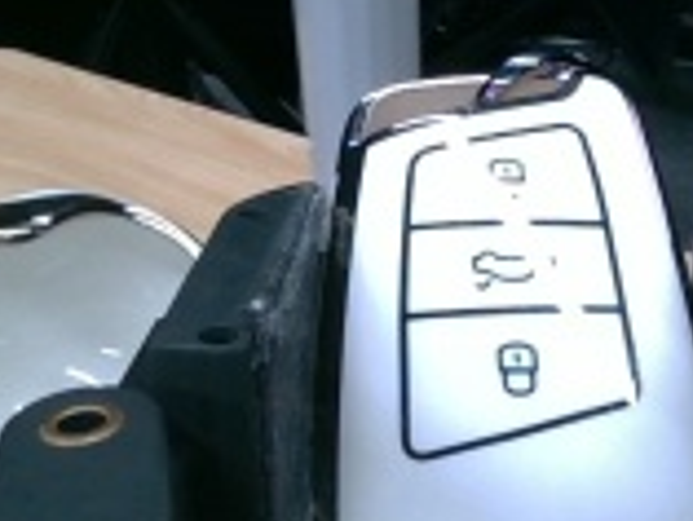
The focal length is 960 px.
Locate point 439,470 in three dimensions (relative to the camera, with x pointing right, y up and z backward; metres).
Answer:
(0.008, -0.017, -0.078)

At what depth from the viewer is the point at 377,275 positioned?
8.9 cm

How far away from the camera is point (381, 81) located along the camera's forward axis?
0.160m

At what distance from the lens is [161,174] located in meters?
0.582

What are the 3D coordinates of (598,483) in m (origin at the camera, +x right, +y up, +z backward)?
(0.020, -0.018, -0.077)

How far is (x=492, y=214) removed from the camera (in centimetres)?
9.1

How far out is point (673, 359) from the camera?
0.082m

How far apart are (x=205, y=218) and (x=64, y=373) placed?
0.580ft

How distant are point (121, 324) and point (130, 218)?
0.191ft

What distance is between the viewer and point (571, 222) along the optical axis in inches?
3.50

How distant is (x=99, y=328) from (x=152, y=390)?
0.323 metres

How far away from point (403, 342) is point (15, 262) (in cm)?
28.4

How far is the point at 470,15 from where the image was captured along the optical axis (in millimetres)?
1884

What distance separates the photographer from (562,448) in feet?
0.256

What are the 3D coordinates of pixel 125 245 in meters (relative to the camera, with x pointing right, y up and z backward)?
(-0.078, 0.006, -0.353)

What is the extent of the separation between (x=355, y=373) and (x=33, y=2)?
158.8cm

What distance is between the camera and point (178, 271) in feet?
1.156
